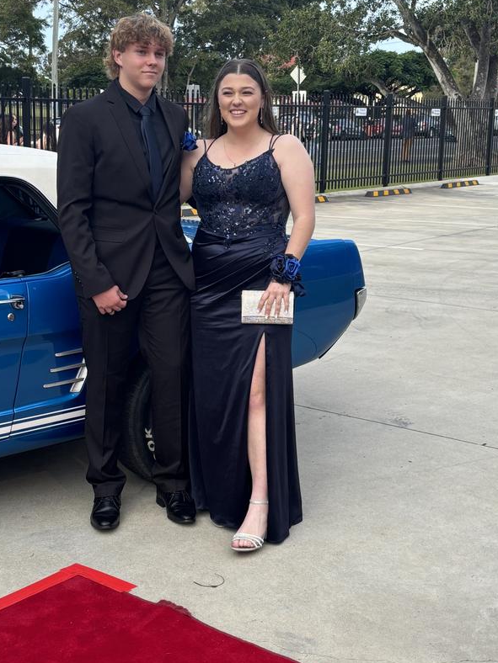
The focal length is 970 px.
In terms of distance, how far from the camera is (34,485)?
4.47m

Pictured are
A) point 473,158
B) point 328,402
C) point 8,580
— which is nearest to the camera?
point 8,580

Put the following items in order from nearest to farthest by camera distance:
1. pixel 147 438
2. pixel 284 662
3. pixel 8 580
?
pixel 284 662 → pixel 8 580 → pixel 147 438

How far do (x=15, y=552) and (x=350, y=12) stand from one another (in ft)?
96.2

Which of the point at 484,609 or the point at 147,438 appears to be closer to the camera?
the point at 484,609

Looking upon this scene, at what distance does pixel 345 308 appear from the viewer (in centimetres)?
505

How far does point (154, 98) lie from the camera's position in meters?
3.92

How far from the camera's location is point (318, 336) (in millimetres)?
4950

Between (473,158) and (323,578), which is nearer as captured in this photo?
(323,578)

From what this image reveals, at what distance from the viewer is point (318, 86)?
61.9m

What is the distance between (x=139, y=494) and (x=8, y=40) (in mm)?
48802

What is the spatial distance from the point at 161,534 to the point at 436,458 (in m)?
1.60

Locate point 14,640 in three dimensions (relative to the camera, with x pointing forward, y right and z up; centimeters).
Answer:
(311, -75, -98)

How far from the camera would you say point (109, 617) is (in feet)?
10.7

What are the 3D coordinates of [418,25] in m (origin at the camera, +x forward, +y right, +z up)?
(30.59, 5.39, 9.75)

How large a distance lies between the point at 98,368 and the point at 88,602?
94 centimetres

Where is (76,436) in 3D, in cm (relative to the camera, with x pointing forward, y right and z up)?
(415, -74, -45)

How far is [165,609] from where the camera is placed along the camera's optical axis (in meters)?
3.33

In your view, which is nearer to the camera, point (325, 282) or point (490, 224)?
point (325, 282)

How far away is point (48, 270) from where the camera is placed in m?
4.17

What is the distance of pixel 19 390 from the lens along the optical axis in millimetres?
3871

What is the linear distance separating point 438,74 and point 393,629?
30962 mm

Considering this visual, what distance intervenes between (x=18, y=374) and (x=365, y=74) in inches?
1192
